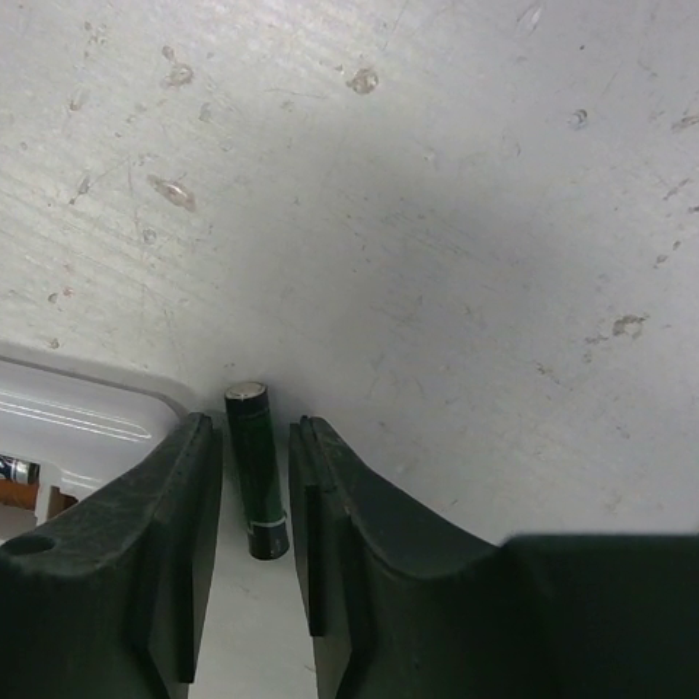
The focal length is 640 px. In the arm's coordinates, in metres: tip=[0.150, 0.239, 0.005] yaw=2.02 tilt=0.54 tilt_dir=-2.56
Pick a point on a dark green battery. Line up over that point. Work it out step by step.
Dark green battery: pixel (246, 399)
Spot straight below the gripper: (253, 426)
Error right in the image ≈ 0.000 m
Error up in the image ≈ 0.009 m
Image right, in the arm's axes = (cos(yaw), sin(yaw)) = (cos(2.02), sin(2.02)) = (-0.434, 0.901)
Image up, in the arm's axes = (-sin(yaw), cos(yaw)) = (-0.901, -0.434)
Move = error right × image right + error up × image up = 0.000 × (-0.434, 0.901) + 0.009 × (-0.901, -0.434) = (-0.008, -0.004) m
Target = tip + move = (0.150, 0.239) + (-0.008, -0.004) = (0.142, 0.235) m
Length of the move = √((-0.008)² + (-0.004)²) = 0.009 m
Already lined up (within 0.02 m)? 0.009 < 0.02, so yes
